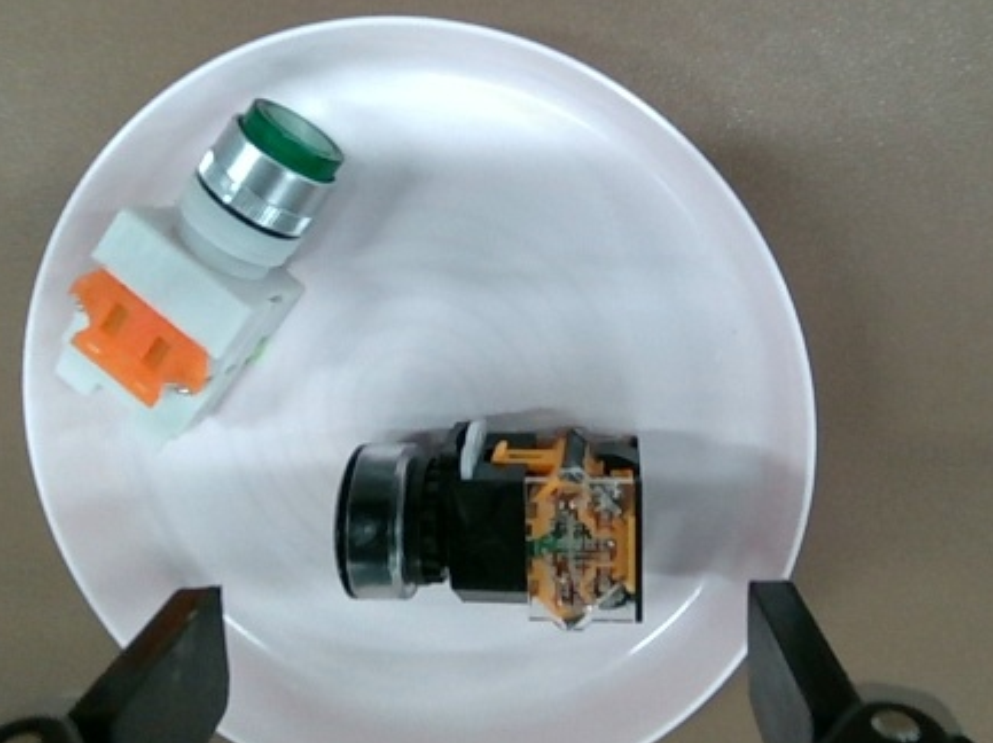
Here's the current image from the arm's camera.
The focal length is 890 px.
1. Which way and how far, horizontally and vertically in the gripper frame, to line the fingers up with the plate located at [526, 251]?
right: 0.007 m, up: 0.060 m
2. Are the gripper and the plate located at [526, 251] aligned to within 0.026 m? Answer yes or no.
no
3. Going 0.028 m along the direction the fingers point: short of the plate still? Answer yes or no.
yes
